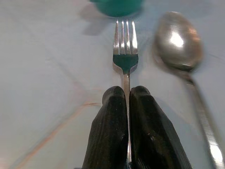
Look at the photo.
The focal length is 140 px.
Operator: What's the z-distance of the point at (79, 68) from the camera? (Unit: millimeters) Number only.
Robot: 134
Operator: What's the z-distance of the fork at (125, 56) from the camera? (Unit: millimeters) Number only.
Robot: 140
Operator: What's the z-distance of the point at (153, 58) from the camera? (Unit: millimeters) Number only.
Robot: 134
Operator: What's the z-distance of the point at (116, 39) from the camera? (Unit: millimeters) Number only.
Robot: 156
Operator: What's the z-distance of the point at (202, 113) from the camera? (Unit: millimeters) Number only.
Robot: 95
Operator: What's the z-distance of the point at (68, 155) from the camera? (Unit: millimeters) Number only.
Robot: 87
